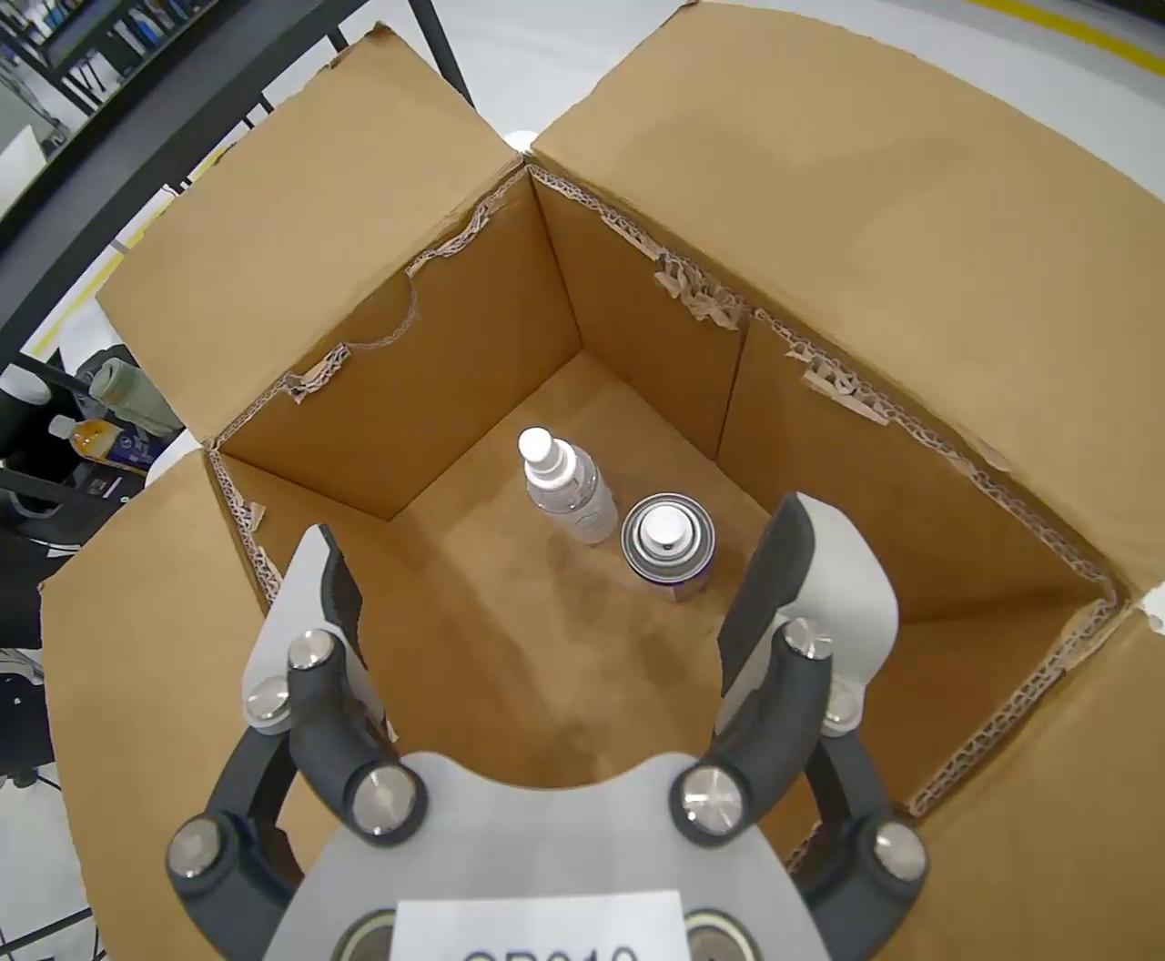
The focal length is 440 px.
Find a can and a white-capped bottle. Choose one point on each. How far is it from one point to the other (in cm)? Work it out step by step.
Can: pixel (669, 535), depth ≈ 18.5 cm
White-capped bottle: pixel (564, 481), depth ≈ 20.8 cm
Difference across the image ≈ 5.0 cm
Depth difference = 20.8 - 18.5 = 2.3 cm
Straight-line distance = √(difference across the image² + depth difference²) = √(5.0² + 2.3²) = 5.5 cm
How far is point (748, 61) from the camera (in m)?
0.181
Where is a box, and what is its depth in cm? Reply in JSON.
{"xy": [786, 258], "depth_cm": 15.6}
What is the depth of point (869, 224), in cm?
14.8
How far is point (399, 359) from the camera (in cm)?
26.3
